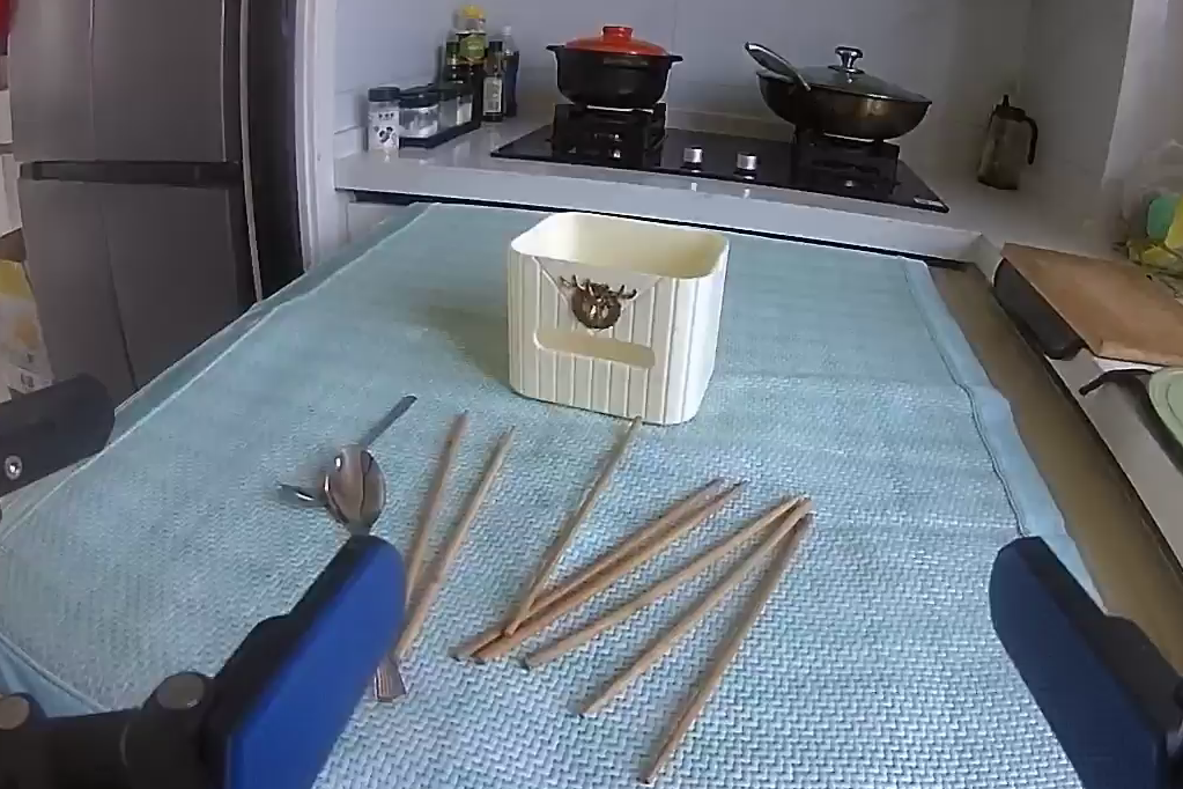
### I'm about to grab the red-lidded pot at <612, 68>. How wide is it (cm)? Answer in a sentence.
From the image, the width of the red-lidded pot at <612, 68> is estimated at 20.4 cm.

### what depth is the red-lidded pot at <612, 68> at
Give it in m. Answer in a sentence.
Relative to the camera, the red-lidded pot at <612, 68> sits at a depth of 1.191 m.

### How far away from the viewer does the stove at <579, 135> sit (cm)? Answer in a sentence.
From where the picture was taken, the stove at <579, 135> is about 123.6 cm away.

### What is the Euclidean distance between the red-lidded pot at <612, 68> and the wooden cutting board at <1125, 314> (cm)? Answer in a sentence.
Going straight from the red-lidded pot at <612, 68> to the wooden cutting board at <1125, 314> covers 91.7 cm.

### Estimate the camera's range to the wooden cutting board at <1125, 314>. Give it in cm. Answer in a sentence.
From where the picture was taken, the wooden cutting board at <1125, 314> is about 68.1 cm away.

